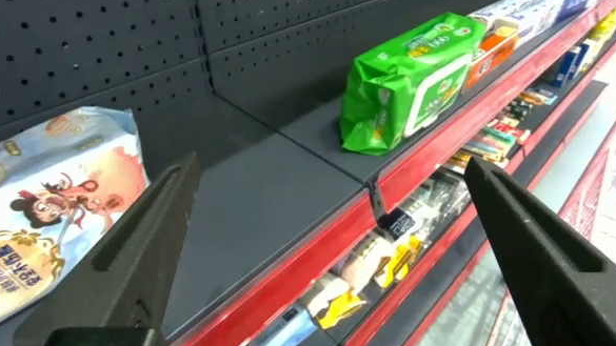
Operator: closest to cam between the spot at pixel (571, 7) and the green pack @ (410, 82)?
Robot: the green pack @ (410, 82)
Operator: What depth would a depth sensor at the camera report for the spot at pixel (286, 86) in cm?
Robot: 54.9cm
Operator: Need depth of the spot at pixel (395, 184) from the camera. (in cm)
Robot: 39.1cm
